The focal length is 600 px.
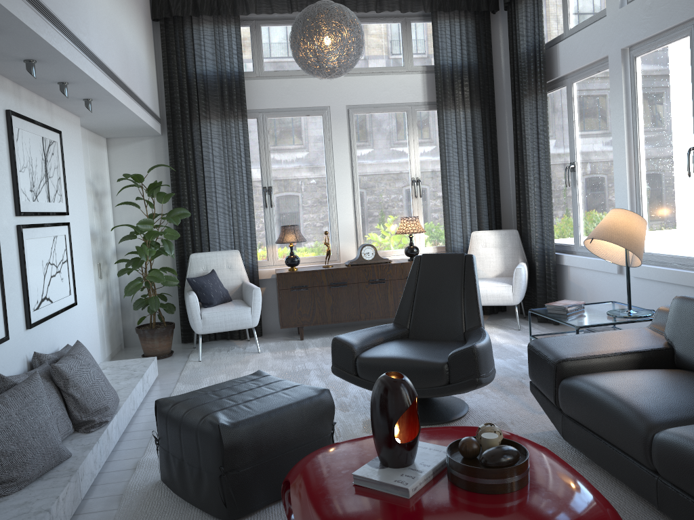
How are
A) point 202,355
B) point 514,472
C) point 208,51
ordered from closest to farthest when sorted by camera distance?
point 514,472 < point 202,355 < point 208,51

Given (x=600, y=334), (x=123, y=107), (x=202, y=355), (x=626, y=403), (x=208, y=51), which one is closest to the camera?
(x=626, y=403)

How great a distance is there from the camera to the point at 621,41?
4102mm

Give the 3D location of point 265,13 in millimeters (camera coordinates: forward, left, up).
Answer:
(5328, 725, 1972)

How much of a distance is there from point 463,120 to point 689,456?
4296 millimetres

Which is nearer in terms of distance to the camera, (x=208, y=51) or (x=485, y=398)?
(x=485, y=398)

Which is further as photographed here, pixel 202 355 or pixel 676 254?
pixel 202 355

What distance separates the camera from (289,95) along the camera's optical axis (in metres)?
5.57

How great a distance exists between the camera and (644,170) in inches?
160

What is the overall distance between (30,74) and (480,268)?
4.09 metres

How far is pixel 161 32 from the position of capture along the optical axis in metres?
5.27

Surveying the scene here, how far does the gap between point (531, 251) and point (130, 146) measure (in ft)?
12.3

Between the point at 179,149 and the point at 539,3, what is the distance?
3308mm

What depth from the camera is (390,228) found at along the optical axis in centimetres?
579

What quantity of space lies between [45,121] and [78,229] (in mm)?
784

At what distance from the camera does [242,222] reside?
17.8 ft

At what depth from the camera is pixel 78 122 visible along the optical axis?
417 centimetres

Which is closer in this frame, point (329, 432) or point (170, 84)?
point (329, 432)

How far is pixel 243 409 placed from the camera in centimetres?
235

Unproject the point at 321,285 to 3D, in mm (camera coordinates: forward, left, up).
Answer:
(5189, 220, -428)

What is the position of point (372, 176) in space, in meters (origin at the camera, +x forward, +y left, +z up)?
(5.74, -0.24, 0.57)

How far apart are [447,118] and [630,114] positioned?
6.03 feet

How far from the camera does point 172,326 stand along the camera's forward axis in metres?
4.94
